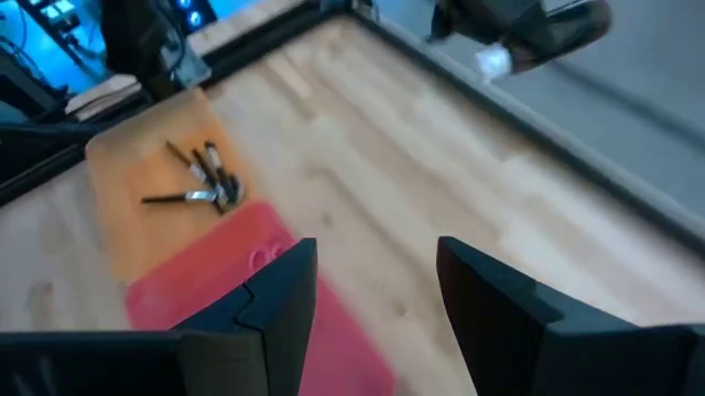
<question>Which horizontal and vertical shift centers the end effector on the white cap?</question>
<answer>Right by 10.4 centimetres; up by 6.0 centimetres</answer>
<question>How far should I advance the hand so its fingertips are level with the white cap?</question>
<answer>21.4 centimetres</answer>
